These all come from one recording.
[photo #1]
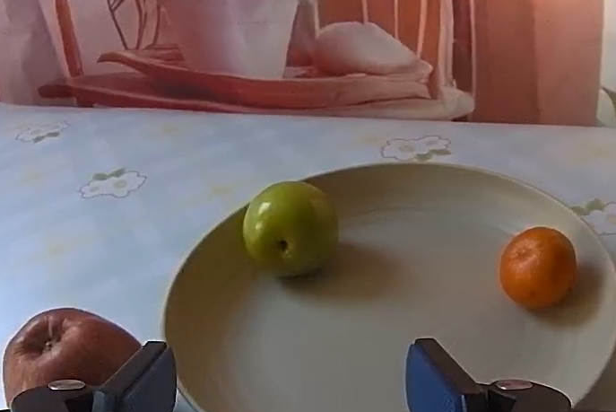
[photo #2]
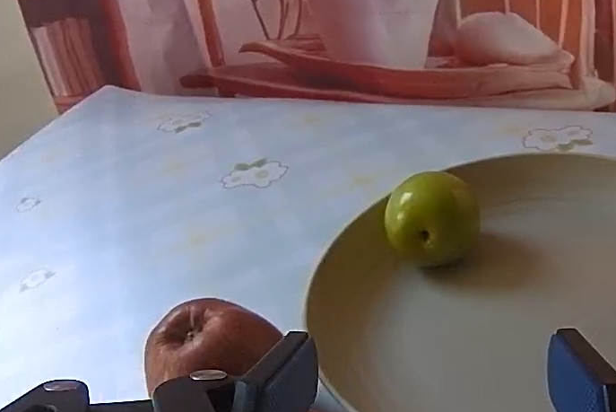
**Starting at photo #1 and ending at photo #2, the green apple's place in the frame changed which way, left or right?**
right

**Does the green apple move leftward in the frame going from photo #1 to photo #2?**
no

